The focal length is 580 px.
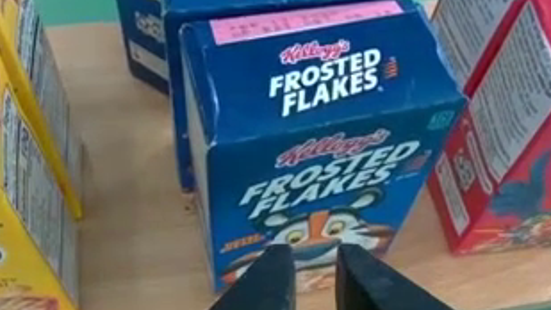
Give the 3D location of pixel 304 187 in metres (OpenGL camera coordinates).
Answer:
(0.008, -0.010, -0.169)

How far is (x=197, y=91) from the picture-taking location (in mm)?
150

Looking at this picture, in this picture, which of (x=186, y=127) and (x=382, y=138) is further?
(x=186, y=127)

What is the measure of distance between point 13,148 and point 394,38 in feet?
0.365

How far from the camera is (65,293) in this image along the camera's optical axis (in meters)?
0.207

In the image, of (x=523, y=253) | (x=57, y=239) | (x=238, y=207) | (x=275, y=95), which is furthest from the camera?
(x=523, y=253)

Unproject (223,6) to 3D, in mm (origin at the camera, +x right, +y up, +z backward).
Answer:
(-15, 42, -166)

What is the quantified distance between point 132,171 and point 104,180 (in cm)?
1.4

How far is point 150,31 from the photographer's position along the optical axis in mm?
270

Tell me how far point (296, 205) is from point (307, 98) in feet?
0.137

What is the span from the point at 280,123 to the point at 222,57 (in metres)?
0.024

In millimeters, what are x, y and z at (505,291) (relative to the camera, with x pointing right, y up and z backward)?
(102, -60, -255)

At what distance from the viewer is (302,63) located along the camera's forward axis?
152 millimetres

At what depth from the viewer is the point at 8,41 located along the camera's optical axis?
0.171m

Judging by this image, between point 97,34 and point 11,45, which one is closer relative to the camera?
point 11,45

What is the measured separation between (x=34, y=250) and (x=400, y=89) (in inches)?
4.63

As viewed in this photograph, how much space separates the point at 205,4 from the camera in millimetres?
166

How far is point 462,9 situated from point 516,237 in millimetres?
101

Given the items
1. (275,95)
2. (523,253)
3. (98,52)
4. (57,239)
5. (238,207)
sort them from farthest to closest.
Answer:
(98,52), (523,253), (57,239), (238,207), (275,95)

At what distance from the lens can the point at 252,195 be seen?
0.540 ft

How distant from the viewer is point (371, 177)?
0.576 feet

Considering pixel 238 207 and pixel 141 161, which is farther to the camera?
pixel 141 161

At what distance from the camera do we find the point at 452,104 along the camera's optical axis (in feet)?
0.506
